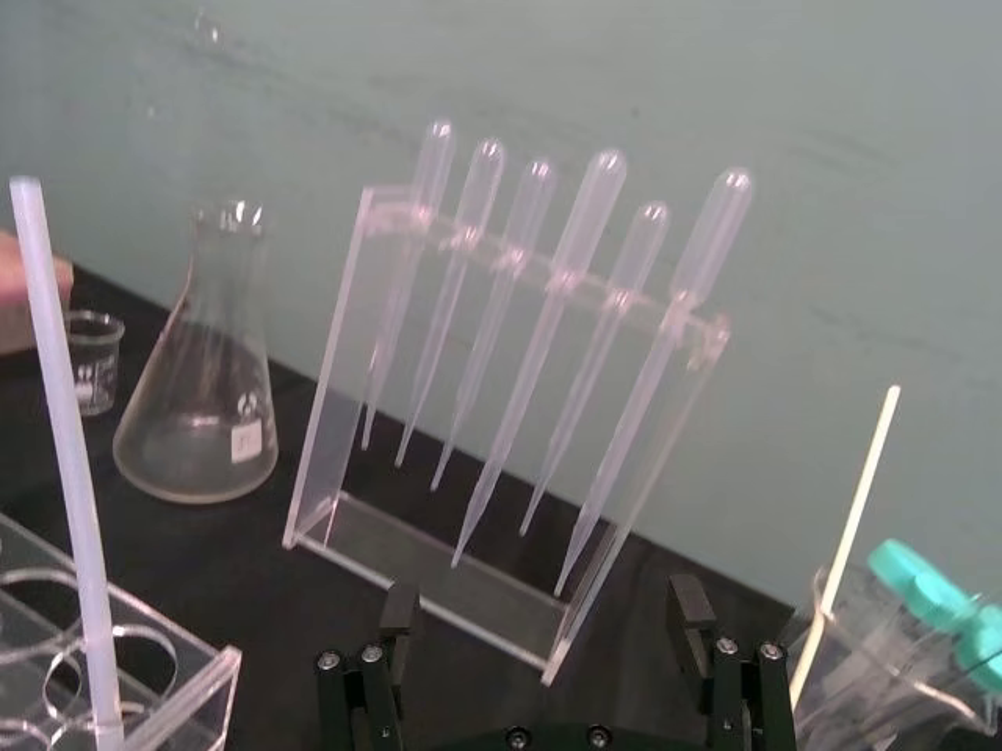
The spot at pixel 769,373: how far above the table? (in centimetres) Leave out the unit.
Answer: 7.6
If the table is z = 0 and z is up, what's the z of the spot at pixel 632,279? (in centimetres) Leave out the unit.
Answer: 18.9
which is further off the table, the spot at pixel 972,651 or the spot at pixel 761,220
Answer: spot at pixel 761,220
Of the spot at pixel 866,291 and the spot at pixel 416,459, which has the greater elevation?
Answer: spot at pixel 866,291
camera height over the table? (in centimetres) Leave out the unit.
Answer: 23.7
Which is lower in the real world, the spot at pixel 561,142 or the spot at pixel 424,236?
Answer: spot at pixel 424,236
